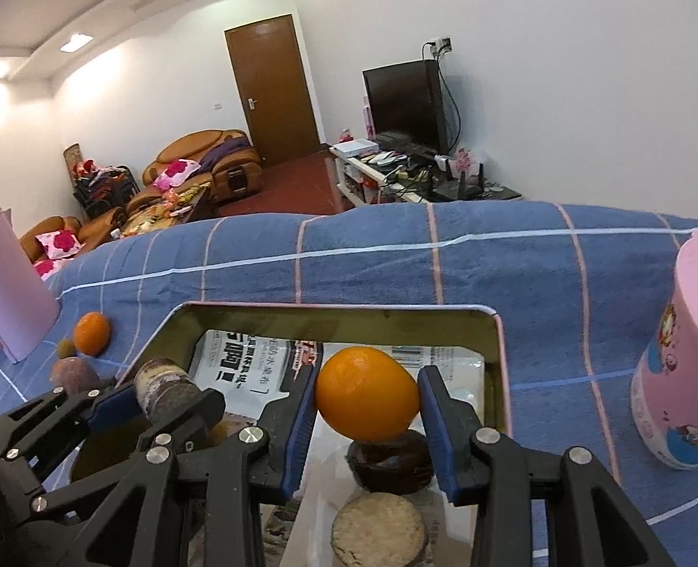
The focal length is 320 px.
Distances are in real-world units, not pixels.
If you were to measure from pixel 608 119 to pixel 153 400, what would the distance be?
1.067 metres

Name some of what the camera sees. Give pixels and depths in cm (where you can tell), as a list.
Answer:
- orange [365, 393]: 10.2 cm
- pink jug [8, 292]
- dark round fruit [389, 458]: 10.9 cm

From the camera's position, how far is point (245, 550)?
0.039m

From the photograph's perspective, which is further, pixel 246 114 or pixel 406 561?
pixel 246 114

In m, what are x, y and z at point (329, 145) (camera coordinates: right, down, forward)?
(-0.275, -1.817, 3.933)

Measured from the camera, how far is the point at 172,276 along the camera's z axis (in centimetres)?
25.1

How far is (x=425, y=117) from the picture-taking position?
1293 mm

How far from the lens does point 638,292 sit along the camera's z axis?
135 millimetres

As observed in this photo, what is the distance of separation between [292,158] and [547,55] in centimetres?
386.6

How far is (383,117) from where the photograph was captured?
1684 mm

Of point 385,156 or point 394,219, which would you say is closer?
point 394,219

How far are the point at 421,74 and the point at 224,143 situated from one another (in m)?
2.696

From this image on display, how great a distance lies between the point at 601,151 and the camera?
65.7 cm

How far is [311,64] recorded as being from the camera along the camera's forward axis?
339.2 centimetres

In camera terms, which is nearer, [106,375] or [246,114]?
[106,375]

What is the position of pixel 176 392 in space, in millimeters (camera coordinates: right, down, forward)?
(-78, 49, 123)

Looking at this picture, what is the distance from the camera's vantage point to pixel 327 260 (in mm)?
205

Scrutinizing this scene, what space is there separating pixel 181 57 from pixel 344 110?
2.401 metres
